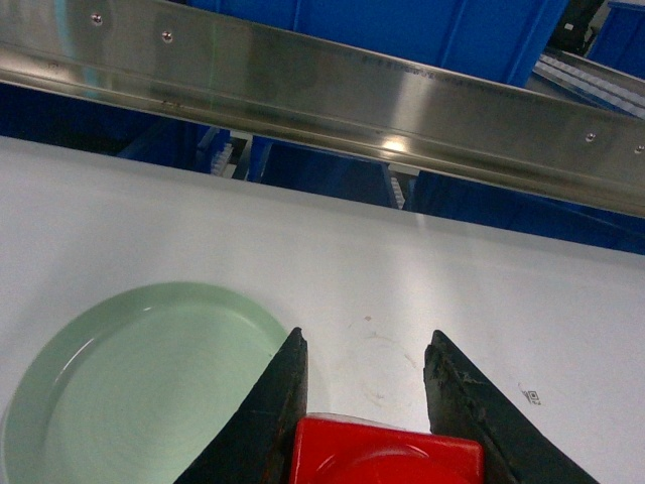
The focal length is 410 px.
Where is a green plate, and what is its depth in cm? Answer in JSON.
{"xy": [132, 384], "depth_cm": 27.8}
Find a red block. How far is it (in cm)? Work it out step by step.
Position in the image: (388, 459)
Edge pixels: (293, 450), (483, 450)
Apparent span = 483 - 293 = 190 px
Actual span: about 3.3 cm
Depth = focal length * actual span / apparent span = 410 * 3.3 / 190 = 7.1 cm
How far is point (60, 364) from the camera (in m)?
0.269
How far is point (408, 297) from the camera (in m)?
0.400
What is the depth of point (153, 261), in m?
0.363
